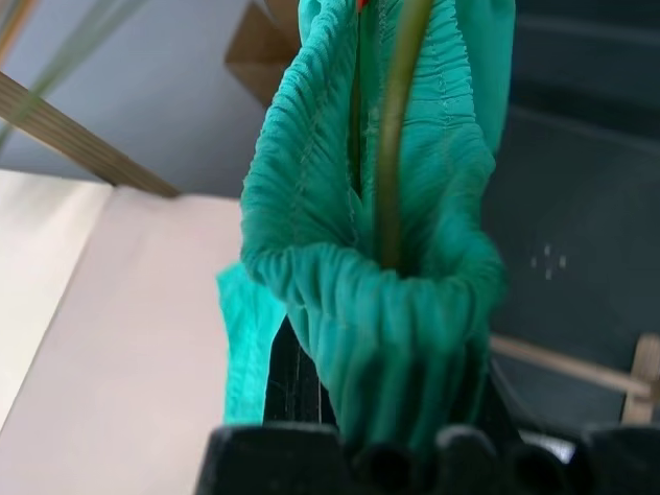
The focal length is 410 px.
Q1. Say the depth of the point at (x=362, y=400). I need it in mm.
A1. 67 millimetres

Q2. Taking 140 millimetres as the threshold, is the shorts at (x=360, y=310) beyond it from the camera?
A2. no

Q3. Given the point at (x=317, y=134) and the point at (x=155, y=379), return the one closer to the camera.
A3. the point at (x=317, y=134)

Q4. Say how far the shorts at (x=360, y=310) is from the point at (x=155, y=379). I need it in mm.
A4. 374 millimetres

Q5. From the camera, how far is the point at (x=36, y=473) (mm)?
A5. 389 millimetres

